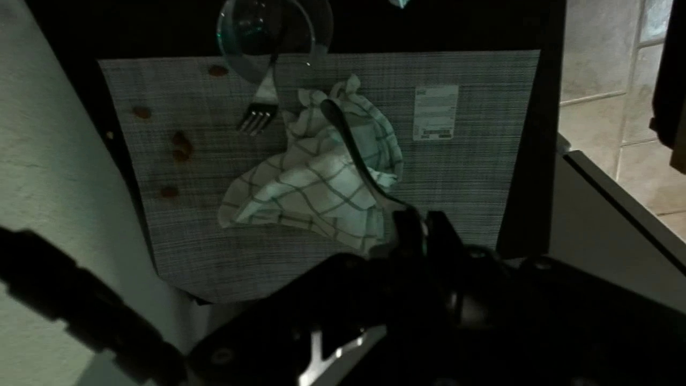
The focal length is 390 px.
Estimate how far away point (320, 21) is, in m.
0.363
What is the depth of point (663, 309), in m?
0.101
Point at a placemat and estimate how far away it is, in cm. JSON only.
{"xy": [229, 264], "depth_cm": 53.3}
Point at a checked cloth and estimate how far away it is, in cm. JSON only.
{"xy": [303, 192], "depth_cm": 40.6}
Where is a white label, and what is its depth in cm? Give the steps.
Pixel: (437, 97)
Edges: (434, 140), (437, 85)
Size in pixels = sqrt((437 - 434)^2 + (140 - 85)^2) = 55 px
Actual size ≈ 5.9 cm
Distance from the camera = focal length * actual size / size in pixels = 390 * 5.9 / 55 = 41.8 cm
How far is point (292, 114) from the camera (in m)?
0.424
